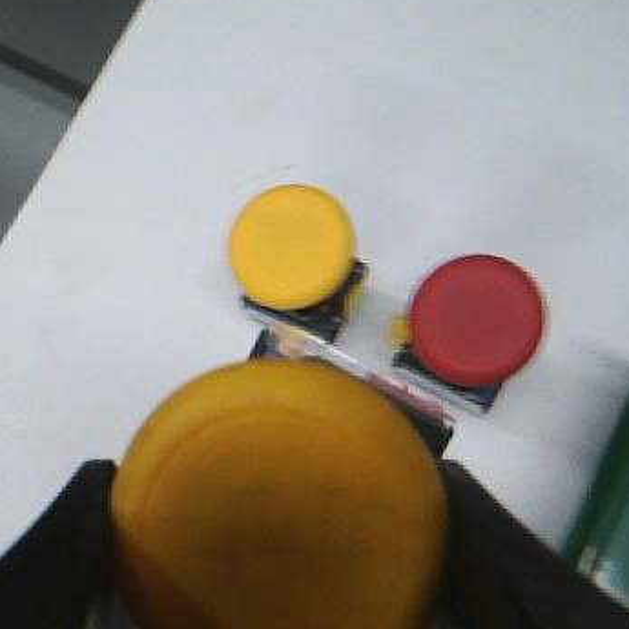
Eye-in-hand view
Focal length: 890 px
Question: If the gripper drifted off the yellow button at (x=290, y=243) and ended up over the red button at (x=476, y=309), which way did it drift, left or right?
Answer: Right

Question: Does the red button at (x=476, y=309) lie within pixel columns width / 2 to width?
Answer: Yes

